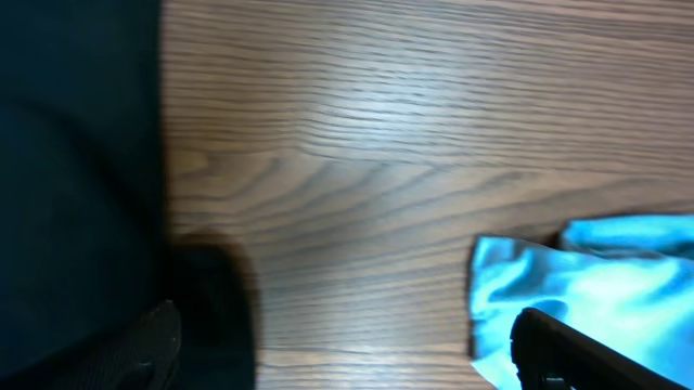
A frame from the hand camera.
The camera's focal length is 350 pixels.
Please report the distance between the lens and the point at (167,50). 183mm
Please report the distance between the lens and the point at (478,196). 216mm
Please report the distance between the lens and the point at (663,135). 220mm
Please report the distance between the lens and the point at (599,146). 217mm
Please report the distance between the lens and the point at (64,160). 168mm
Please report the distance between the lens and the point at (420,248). 219mm
